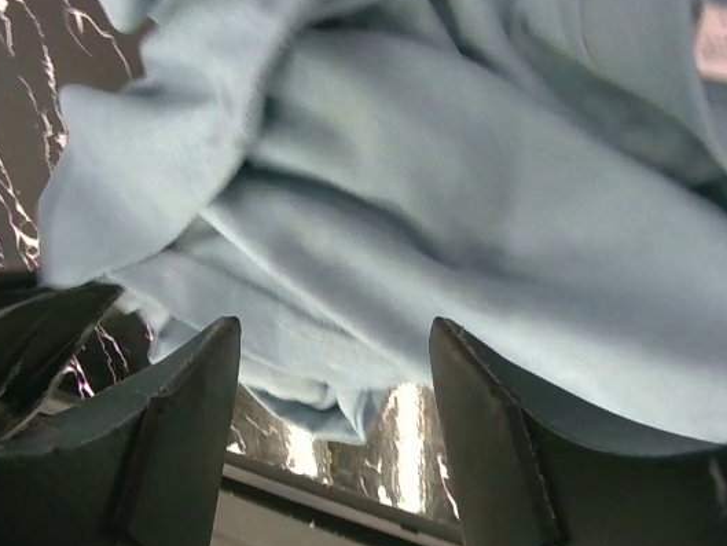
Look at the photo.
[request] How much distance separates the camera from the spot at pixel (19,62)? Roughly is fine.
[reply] 262 millimetres
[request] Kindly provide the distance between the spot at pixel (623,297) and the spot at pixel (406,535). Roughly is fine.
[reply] 219 millimetres
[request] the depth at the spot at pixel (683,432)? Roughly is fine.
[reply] 174 millimetres
